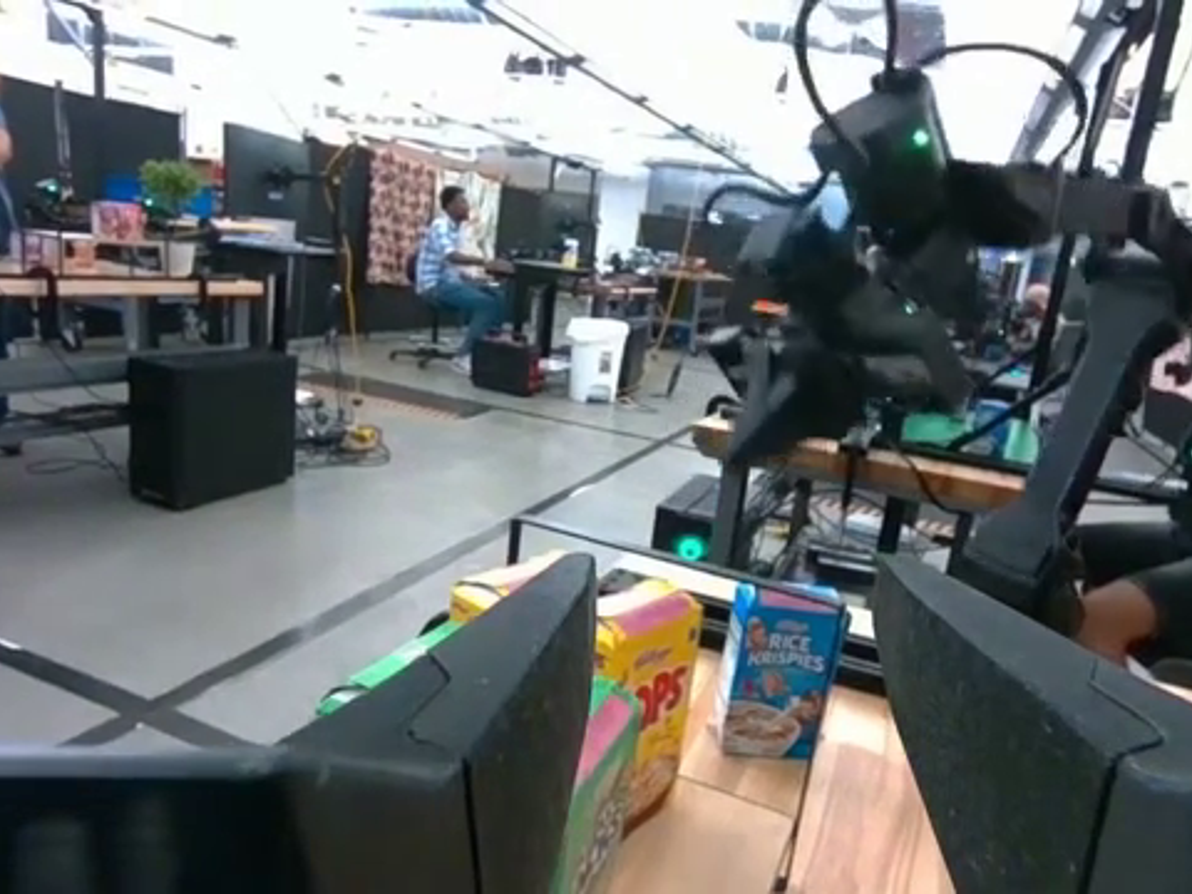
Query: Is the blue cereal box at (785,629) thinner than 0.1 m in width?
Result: yes
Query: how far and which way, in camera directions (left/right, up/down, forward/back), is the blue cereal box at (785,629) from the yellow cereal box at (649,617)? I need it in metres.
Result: right by 0.091 m, down by 0.041 m and forward by 0.156 m
